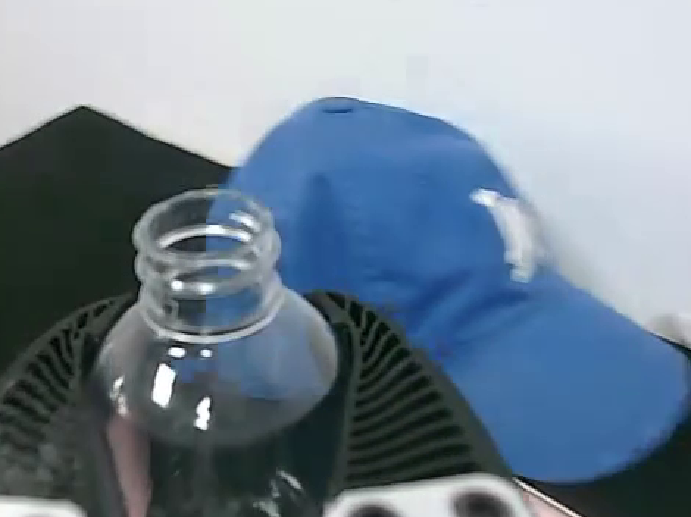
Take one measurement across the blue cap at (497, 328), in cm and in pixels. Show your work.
True size ≈ 21.9 cm
Edges: (287, 118), (633, 463)
Size in pixels = √((633 - 287)² + (463 - 118)²) = 489 px
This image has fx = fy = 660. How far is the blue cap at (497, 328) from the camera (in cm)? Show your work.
Distance = focal length × true size / size in pixels = 660 × 21.9 / 489 = 29.6 cm
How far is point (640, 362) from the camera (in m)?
0.321
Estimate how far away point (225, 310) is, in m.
0.101
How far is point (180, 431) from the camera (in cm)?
9.9
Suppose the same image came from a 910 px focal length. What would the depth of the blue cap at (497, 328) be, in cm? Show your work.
Distance = focal length × true size / size in pixels = 910 × 21.9 / 489 = 40.8 cm
